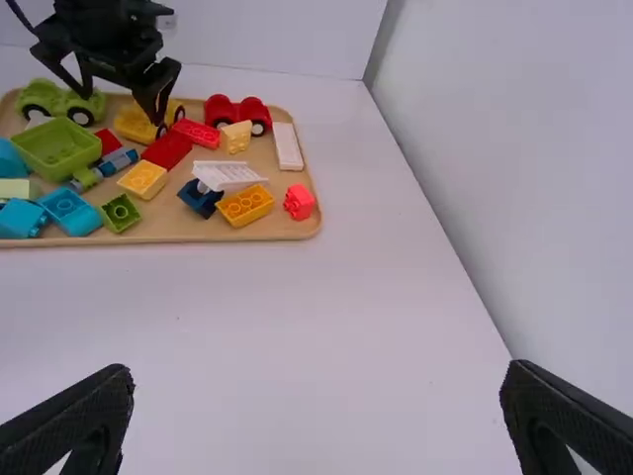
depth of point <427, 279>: 18.7in
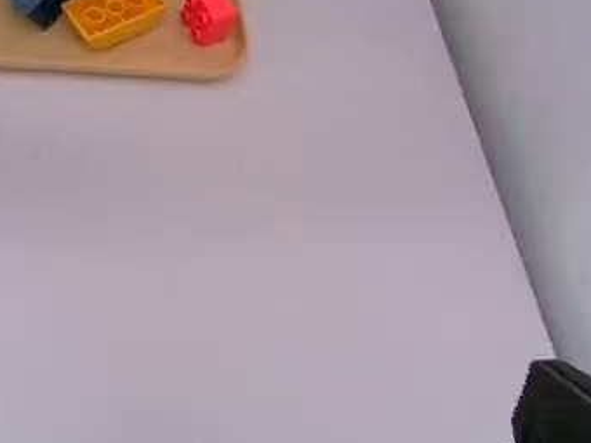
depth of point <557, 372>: 3.7in
